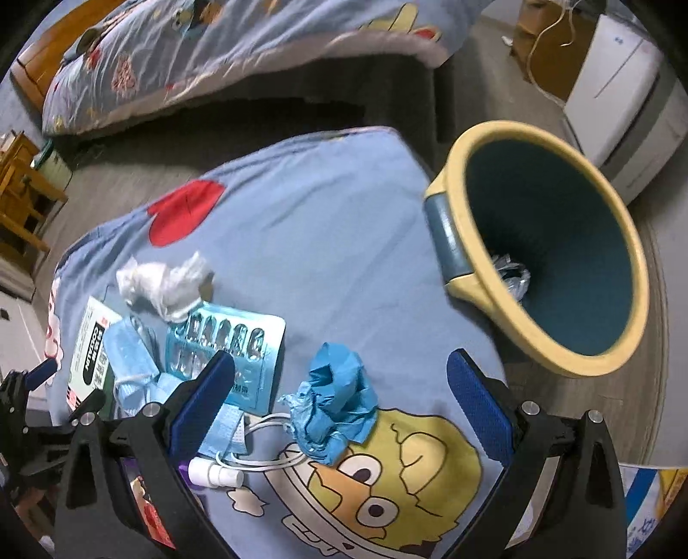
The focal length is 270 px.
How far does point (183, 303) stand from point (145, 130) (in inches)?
40.63

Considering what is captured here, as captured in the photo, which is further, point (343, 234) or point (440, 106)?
point (440, 106)

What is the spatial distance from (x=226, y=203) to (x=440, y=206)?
0.594 feet

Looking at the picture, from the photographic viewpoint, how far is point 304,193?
0.698 ft

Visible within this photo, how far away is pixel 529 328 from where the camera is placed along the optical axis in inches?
5.24

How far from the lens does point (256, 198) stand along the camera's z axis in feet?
0.710

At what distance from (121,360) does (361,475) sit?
20.0 cm

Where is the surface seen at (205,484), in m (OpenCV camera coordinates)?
(-0.093, 0.140, 0.125)

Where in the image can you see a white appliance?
[623, 116]

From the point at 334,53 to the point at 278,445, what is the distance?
1.294ft

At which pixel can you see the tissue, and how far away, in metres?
(163, 284), 0.167 metres

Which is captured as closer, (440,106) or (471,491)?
(471,491)

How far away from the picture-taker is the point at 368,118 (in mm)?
378

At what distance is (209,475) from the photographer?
126 mm

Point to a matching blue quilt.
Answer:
[214,56]

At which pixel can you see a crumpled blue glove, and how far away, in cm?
(335, 404), 12.7 cm

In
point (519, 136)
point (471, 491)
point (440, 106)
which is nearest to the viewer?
point (471, 491)

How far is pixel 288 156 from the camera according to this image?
228 millimetres

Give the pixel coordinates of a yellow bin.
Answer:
(546, 327)

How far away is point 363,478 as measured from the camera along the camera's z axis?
0.455ft

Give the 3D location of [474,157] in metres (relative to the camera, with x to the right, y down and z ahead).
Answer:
(0.124, -0.115, 0.202)

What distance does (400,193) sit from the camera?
0.667 feet
